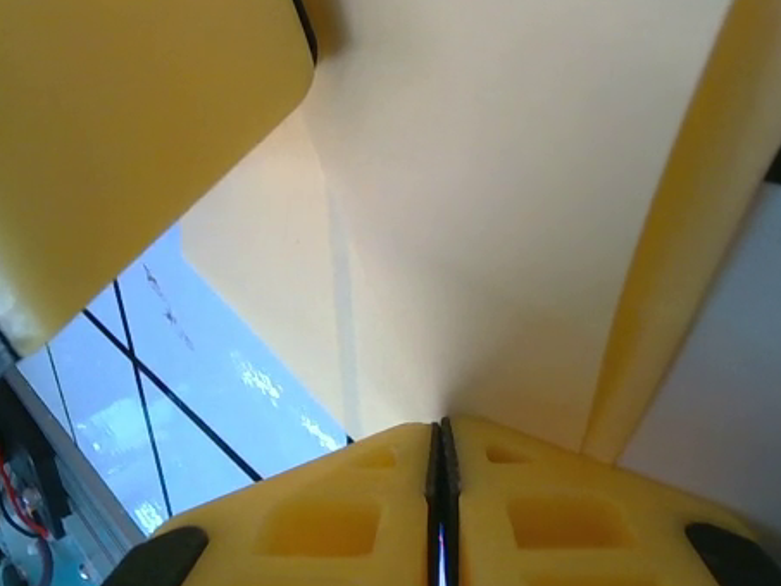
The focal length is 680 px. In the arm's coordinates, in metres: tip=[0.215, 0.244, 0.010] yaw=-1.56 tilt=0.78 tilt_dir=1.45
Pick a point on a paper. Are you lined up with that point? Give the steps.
Paper: pixel (518, 164)
Going straight down, the gripper lands at: (457, 447)
Gap right in the image ≈ 0.010 m
Gap up in the image ≈ 0.044 m
Image right, in the arm's axes = (cos(yaw), sin(yaw)) = (cos(-1.56), sin(-1.56)) = (0.011, -1.000)
Image up, in the arm's axes = (-sin(yaw), cos(yaw)) = (1.000, 0.011)
Move = gap right · image right + gap up · image up = 0.010 · (0.011, -1.000) + 0.044 · (1.000, 0.011) = (0.044, -0.010) m
Goal = tip + move = (0.215, 0.244) + (0.044, -0.010) = (0.259, 0.234) m
Length of the move = √(0.044² + (-0.010)²) = 0.045 m
Lined up (within 0.02 m)? 0.045 ≥ 0.02, so no
